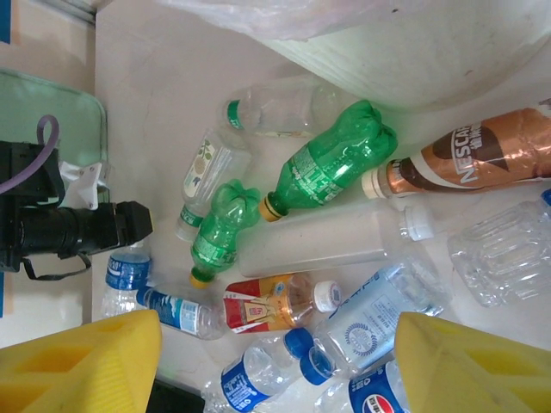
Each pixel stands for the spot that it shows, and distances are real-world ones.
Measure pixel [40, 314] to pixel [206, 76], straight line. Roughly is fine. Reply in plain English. The vector from pixel [40, 314] to pixel [206, 76] has a length of 573 mm.
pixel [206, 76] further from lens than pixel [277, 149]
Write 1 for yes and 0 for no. 1
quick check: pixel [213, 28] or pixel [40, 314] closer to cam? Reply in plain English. Comparing pixel [213, 28] and pixel [40, 314], the smaller distance from the camera belongs to pixel [213, 28].
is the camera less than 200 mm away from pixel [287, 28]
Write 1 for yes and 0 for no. 1
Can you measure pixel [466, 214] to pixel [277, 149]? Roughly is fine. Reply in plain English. The straight-line distance between pixel [466, 214] and pixel [277, 149] is 222 mm.
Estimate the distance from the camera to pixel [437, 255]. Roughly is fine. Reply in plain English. The distance between the lens and pixel [437, 255] is 313 mm.
